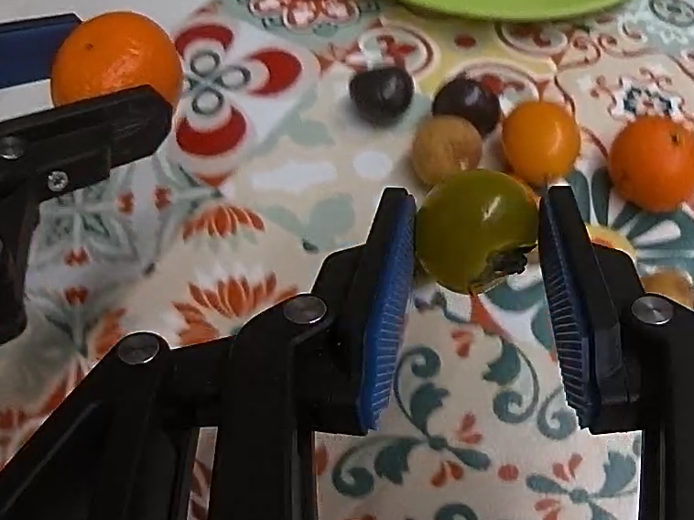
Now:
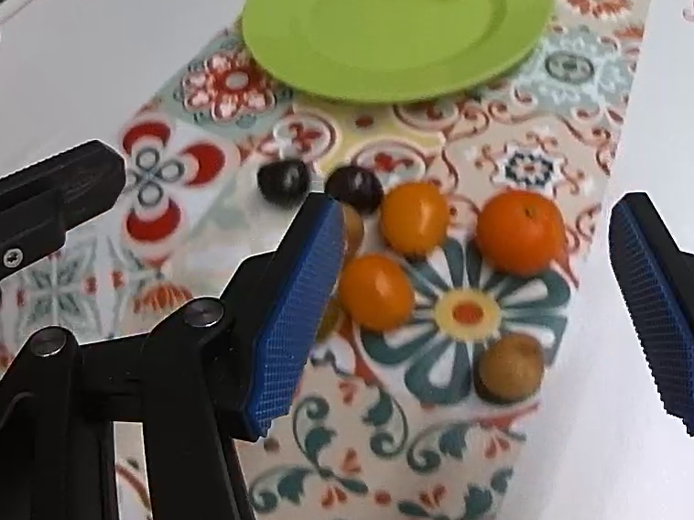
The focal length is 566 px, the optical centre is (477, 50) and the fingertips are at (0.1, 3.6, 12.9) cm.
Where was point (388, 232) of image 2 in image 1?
[512, 153]
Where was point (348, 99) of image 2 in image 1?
[450, 12]
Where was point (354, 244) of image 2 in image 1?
[472, 165]
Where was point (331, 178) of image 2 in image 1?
[440, 93]
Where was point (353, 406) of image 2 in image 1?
[471, 360]
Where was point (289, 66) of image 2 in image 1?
out of view
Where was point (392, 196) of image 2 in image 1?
[514, 115]
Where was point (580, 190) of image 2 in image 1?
out of view
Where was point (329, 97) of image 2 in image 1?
[427, 9]
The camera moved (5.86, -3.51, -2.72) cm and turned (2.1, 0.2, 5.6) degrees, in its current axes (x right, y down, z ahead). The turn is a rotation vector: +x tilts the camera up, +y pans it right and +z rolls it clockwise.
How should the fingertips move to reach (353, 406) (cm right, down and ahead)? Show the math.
Same point in image 1: (471, 360)
Lens distortion: too large to triangulate
Estimated depth ≈ 19.5 cm
Right of the camera ≈ -5.1 cm
Down from the camera ≈ 14.6 cm
From the fingertips = (right, down, depth) - fingertips = (-5.1, 14.6, 19.5) - (0.1, 3.6, 12.9) = (-5.2, 11.0, 6.6) cm
Would the fingertips close on that exact spot? no
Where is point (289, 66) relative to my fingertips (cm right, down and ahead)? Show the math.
Same point in image 1: out of view, so can't triangulate
Estimated depth ≈ 33.8 cm
Right of the camera ≈ -11.7 cm
Down from the camera ≈ 1.0 cm
From the fingertips = (right, down, depth) - fingertips = (-11.7, 1.0, 33.8) - (0.1, 3.6, 12.9) = (-11.8, -2.6, 20.9) cm
Would the fingertips close on that exact spot? no
